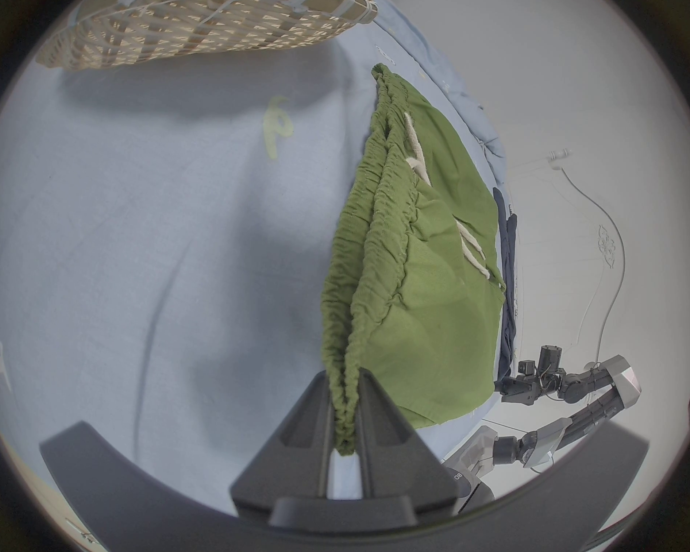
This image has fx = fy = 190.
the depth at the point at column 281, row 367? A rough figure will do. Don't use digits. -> three inches
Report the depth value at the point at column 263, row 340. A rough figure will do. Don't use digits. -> three inches
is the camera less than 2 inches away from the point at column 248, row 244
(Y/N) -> N
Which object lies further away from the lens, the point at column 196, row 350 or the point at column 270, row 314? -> the point at column 270, row 314
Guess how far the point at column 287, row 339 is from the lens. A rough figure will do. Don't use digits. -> four inches
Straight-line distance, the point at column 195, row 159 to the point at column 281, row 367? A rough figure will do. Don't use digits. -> four inches
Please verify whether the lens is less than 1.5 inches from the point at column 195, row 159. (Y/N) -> N
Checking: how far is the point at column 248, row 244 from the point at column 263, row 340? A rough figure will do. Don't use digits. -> two inches
